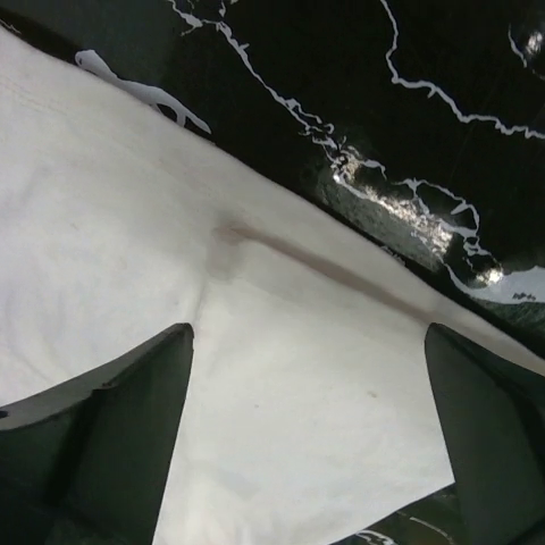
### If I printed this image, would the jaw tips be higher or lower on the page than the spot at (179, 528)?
Higher.

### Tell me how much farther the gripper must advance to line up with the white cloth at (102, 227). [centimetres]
4.6 cm.

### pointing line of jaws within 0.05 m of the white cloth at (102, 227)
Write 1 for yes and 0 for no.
0

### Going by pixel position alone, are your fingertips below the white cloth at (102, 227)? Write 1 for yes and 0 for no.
1.

